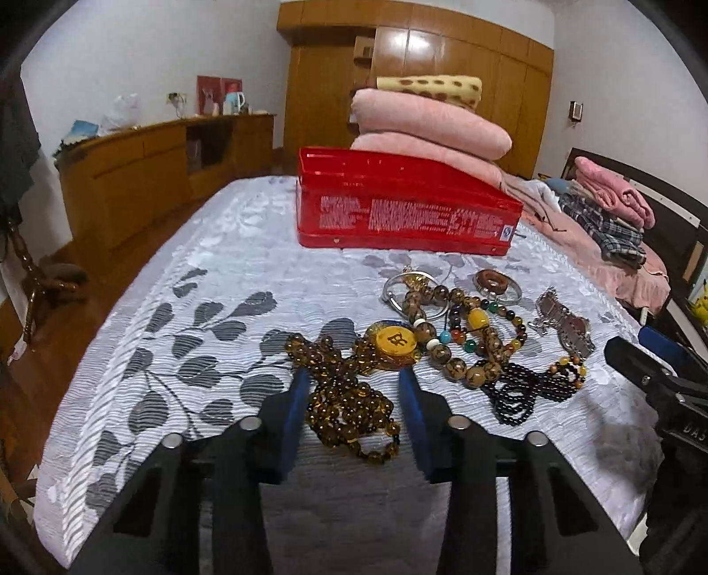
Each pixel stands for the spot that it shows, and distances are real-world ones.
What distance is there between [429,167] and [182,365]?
46.1 cm

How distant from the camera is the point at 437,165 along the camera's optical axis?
1.373 ft

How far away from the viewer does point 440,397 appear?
9.2 centimetres

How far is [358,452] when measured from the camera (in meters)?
0.100

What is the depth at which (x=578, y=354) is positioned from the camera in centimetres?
16.2

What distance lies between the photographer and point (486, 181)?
92.9 cm

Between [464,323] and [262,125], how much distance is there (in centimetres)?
279.4

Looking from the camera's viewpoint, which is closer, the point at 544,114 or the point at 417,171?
the point at 417,171

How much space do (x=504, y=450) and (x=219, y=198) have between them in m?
0.409

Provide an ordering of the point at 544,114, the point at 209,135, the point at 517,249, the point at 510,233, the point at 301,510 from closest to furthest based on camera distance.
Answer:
the point at 301,510, the point at 510,233, the point at 517,249, the point at 209,135, the point at 544,114

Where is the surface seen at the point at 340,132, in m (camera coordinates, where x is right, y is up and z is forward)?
(-0.188, 2.379, 3.298)

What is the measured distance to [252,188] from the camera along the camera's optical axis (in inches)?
15.05

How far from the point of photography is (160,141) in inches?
42.74

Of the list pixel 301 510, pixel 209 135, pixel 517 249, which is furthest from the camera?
pixel 209 135

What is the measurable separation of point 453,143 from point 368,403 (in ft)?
3.520

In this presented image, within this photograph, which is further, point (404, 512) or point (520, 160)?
point (520, 160)

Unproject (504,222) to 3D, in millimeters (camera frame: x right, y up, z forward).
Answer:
(166, 87, 259)

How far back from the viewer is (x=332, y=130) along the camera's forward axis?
10.823 feet

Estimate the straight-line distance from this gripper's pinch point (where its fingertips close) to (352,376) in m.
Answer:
0.006

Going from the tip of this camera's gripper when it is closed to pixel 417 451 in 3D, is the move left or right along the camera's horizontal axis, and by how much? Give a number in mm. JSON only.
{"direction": "right", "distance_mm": 22}

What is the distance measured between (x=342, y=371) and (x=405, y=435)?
0.042m

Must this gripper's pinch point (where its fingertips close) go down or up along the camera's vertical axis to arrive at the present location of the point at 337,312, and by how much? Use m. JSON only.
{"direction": "up", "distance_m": 0.028}

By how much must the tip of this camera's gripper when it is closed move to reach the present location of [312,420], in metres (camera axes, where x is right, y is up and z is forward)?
(-0.017, -0.015, -0.025)

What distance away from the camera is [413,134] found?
35.15 inches

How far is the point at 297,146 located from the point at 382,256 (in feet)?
13.413

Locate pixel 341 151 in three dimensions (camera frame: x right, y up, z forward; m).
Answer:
(-0.020, 0.237, 0.385)

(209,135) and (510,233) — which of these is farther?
(209,135)
